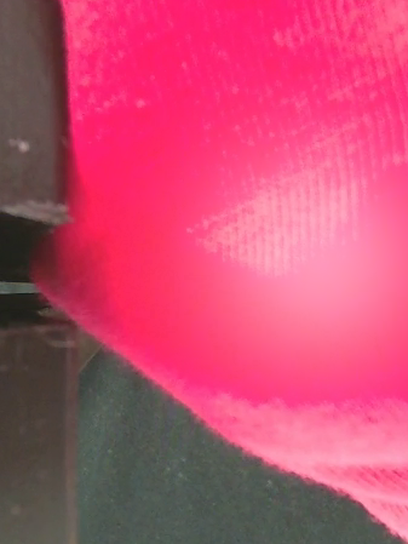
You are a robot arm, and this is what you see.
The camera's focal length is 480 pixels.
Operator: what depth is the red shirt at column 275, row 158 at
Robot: about 74 mm
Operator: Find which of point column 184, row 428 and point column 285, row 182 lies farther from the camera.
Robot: point column 184, row 428
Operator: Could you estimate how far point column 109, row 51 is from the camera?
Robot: about 76 mm
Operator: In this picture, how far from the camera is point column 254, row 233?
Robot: about 76 mm
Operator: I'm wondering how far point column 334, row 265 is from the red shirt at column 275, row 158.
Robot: about 19 mm
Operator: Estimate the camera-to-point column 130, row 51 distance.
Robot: about 76 mm
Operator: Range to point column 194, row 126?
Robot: about 76 mm
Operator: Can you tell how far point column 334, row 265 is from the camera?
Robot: about 74 mm
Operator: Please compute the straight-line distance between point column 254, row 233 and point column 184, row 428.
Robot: about 119 mm
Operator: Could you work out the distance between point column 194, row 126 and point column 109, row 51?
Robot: about 18 mm
